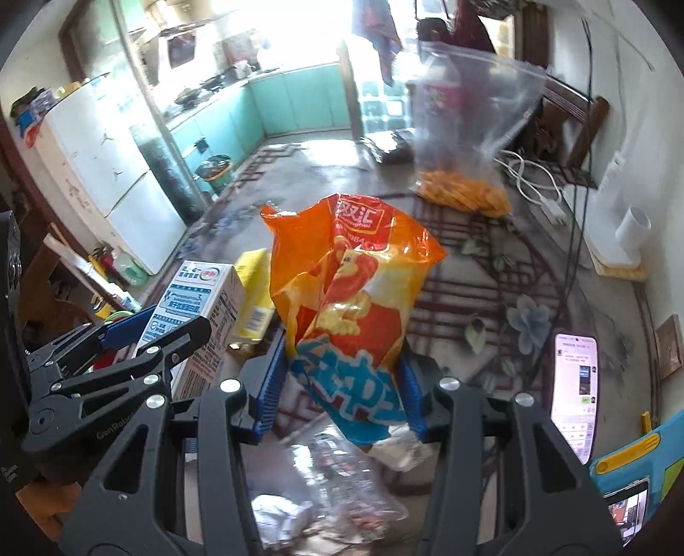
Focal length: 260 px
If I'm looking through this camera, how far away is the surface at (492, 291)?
Approximately 0.289 m

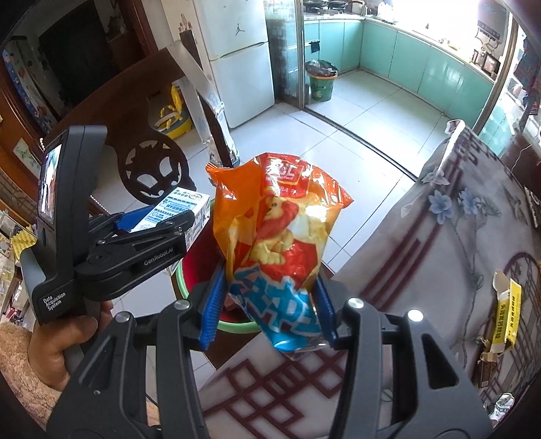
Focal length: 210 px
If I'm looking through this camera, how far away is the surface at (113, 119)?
Approximately 0.302 m

